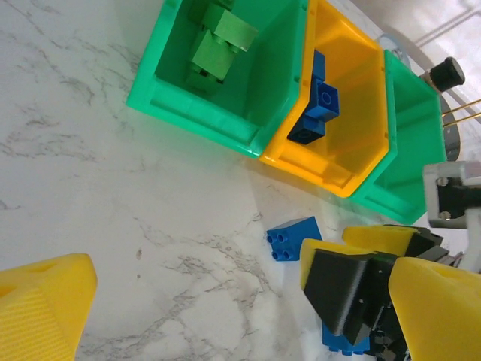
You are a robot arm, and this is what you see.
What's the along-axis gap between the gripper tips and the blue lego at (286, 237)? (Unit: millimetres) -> 139 millimetres
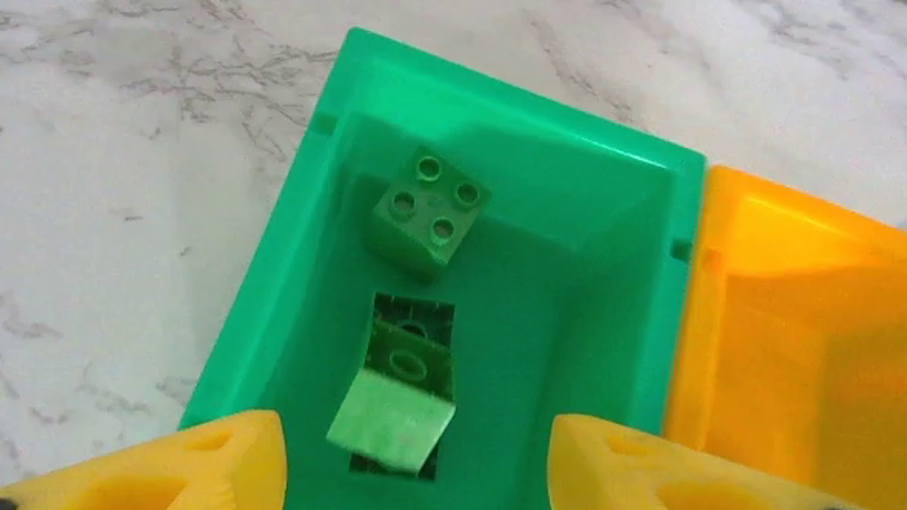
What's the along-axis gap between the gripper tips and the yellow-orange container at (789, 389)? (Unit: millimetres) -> 127 millimetres
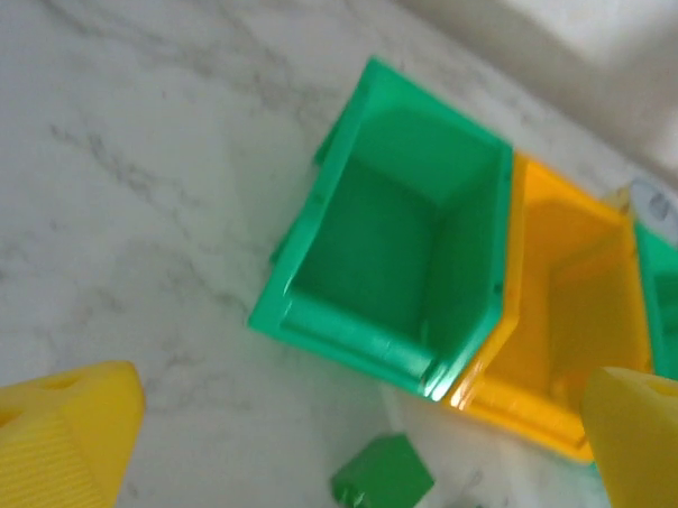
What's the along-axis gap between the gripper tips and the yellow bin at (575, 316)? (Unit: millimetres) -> 226 millimetres
